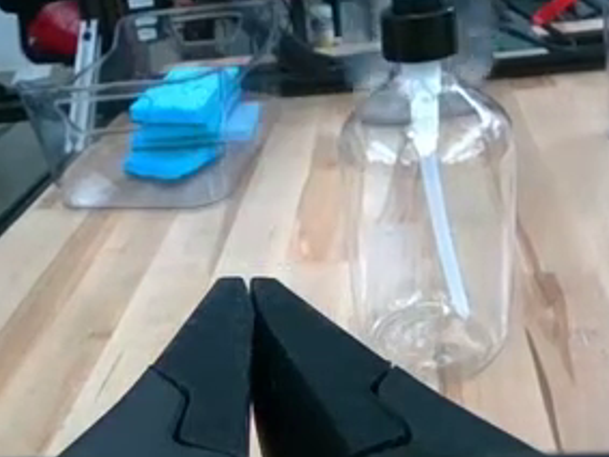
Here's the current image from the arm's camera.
the point at (515, 80) vs the point at (203, 324) closest: point at (203, 324)
the point at (435, 380) camera depth (centimeters): 33.4
est. distance the point at (435, 380) to the point at (37, 397) (centimeters): 19.5
how much farther the point at (536, 61) is than the point at (37, 397) (centimeters): 34.8
closer to camera (the point at (470, 352) vs the point at (59, 253)): point at (470, 352)
Euclidean distance the point at (515, 80) to the point at (536, 61) (centimeters): 3.2
the point at (203, 324) / the point at (59, 253) distance (centimeters): 42.0
